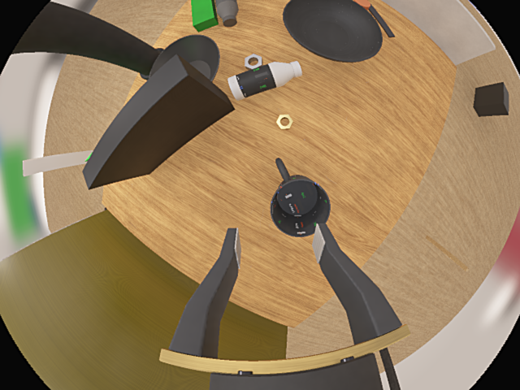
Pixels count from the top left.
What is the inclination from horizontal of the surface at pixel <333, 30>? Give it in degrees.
0
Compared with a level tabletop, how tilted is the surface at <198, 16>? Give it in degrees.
0
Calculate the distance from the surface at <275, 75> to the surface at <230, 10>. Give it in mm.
204
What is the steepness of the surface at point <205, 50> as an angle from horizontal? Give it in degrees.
51
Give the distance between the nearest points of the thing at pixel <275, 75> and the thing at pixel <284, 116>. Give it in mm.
51
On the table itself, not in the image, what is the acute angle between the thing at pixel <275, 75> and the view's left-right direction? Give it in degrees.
18
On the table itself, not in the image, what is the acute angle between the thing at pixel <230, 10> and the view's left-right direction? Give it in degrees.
80
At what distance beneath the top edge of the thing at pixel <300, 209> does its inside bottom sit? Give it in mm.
82
